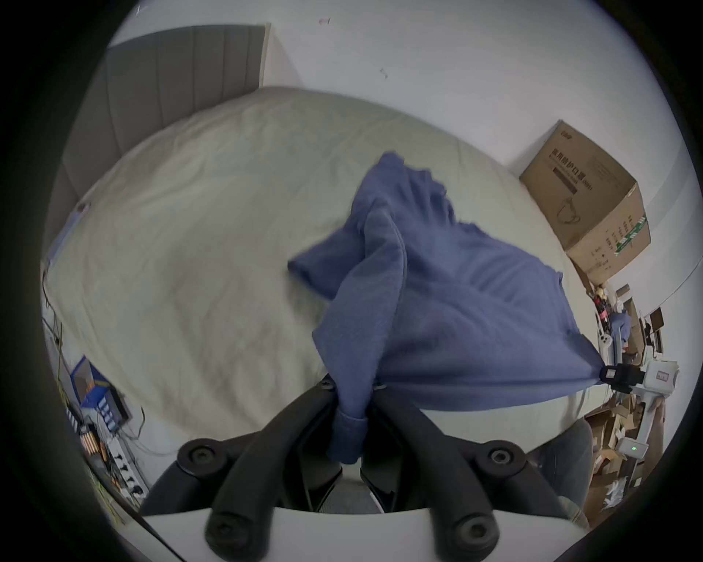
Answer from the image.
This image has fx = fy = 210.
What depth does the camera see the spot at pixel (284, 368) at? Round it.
15cm

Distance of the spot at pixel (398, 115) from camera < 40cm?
No

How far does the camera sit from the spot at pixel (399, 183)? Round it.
31cm

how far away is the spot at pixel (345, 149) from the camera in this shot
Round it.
37cm

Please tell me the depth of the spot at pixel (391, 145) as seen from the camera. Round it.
44cm

